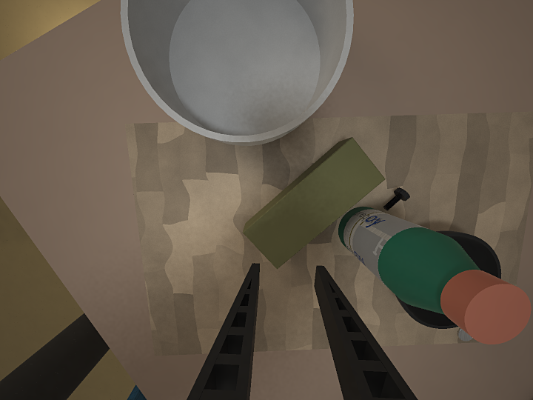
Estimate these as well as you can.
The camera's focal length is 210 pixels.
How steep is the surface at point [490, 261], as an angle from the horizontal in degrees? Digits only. 84
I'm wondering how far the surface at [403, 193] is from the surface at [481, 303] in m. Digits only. 0.129
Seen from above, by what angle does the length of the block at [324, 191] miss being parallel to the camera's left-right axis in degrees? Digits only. 41
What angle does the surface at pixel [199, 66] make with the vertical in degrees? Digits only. 90
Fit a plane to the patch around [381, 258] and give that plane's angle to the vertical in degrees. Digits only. 0
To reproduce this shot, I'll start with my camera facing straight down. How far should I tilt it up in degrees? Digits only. 9
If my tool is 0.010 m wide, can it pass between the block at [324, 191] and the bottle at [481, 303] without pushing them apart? yes
